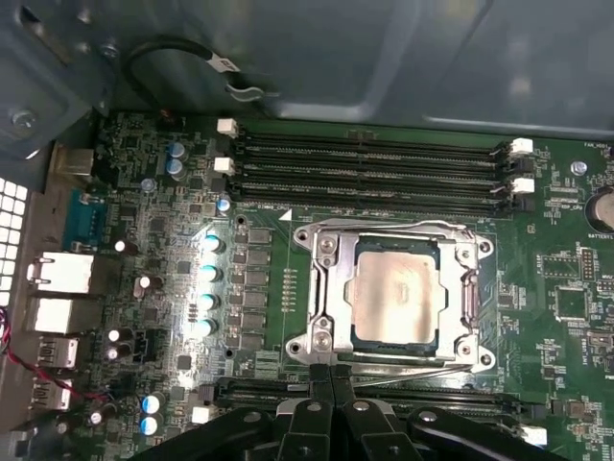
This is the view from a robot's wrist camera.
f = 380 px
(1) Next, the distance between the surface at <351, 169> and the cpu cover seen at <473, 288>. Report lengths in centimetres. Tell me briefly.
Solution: That's roughly 8.5 cm.
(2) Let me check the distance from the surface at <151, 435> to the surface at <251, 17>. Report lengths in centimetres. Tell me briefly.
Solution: It comes to 18.7 cm.
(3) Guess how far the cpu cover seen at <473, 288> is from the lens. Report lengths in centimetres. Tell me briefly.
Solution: 18.6 cm or so.
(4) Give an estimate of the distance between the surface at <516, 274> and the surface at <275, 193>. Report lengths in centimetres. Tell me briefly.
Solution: Roughly 13.0 cm in a straight line.
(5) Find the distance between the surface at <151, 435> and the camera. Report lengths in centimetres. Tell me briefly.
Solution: It's about 17.9 cm away.
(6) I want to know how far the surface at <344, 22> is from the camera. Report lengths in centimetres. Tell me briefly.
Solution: That's 13.7 cm.
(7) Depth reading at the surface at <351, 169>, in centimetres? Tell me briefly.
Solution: The camera is 19.9 cm from the surface at <351, 169>.
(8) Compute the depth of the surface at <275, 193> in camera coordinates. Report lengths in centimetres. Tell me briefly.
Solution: It's roughly 19.5 cm from the lens.
